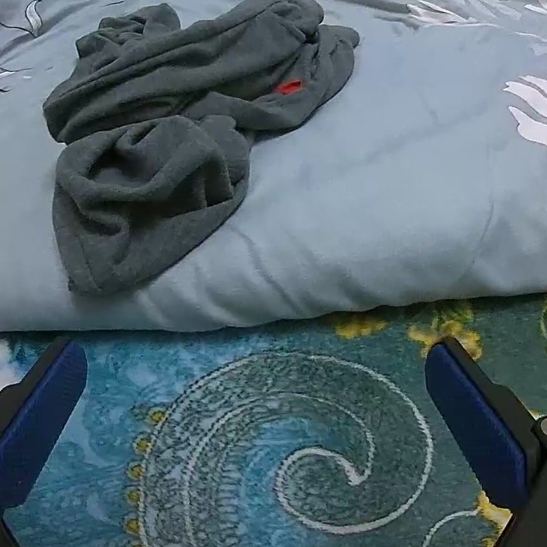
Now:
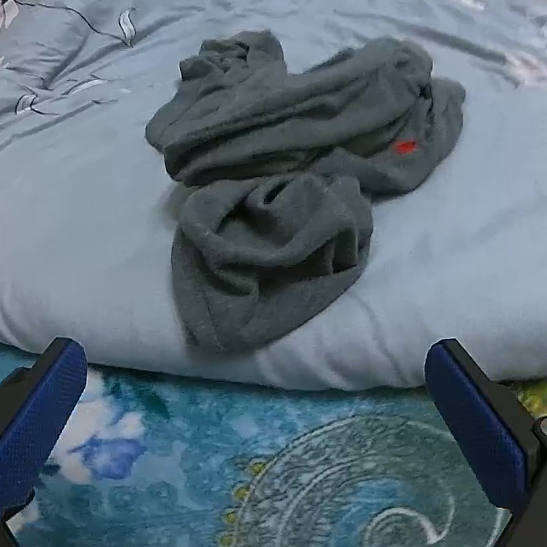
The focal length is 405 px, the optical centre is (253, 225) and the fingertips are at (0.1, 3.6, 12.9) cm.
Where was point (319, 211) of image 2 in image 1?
[182, 145]
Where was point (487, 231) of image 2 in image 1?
[376, 156]
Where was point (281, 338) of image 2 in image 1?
[159, 275]
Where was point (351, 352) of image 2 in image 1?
[232, 283]
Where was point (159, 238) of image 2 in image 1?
[48, 198]
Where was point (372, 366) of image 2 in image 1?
[257, 296]
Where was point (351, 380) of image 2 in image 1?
[240, 314]
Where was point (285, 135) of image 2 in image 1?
[154, 82]
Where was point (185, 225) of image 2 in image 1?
[59, 175]
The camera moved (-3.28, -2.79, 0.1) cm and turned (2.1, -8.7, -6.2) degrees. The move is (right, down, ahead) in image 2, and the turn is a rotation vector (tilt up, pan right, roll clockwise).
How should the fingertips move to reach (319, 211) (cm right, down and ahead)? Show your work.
In image 1: (182, 145)
Lens distortion: small
With the camera's turn undone = (182, 145) rotated by (-2.1, 8.7, 6.2) degrees = (252, 158)
Disparity in x = 252 - 319 = -67 px
Pixels from centre = 252 - 253 = -1 px
Depth = (focal length * move right - pixels from centre * move ahead) / disparity = (405 * (-3.28) - (-1) * 0.1) / (-67) = (-1328.4 - (-0.1)) / (-67) = -1328.3 / (-67) = 19.8 cm
Right of the camera = (x - centre x) * depth / focal length = (319 - 253) * 19.8 / 405 = 3.2 cm
Down from the camera = (y - centre y) * depth / focal length = (211 - 225) * 19.8 / 405 = -0.7 cm
From the fingertips = (right, down, depth) - fingertips = (3.2, -0.7, 19.8) - (0.1, 3.6, 12.9) = (3.1, -4.3, 6.9) cm
Between the fingers? no
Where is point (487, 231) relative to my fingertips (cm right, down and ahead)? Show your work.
In image 1: (376, 156)
Lens distortion: too large to triangulate
Depth: about 22.2 cm
Right of the camera: about 14.6 cm
Down from the camera: about 0.4 cm
From the fingertips = (right, down, depth) - fingertips = (14.6, 0.4, 22.2) - (0.1, 3.6, 12.9) = (14.5, -3.2, 9.3) cm
Between the fingers? no
